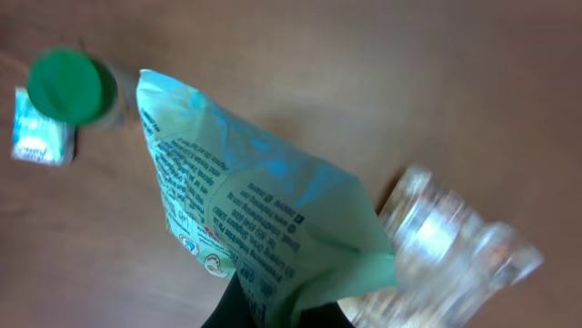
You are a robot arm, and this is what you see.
### Please report how much more distance separates the camera from the surface at (463, 276) than from the surface at (86, 107). A rough figure will do.
75 millimetres

### depth check: the surface at (137, 271) vs the surface at (65, 84), which is farther
The surface at (137, 271)

### what depth is the surface at (54, 235) at
A rough figure will do.
354 millimetres

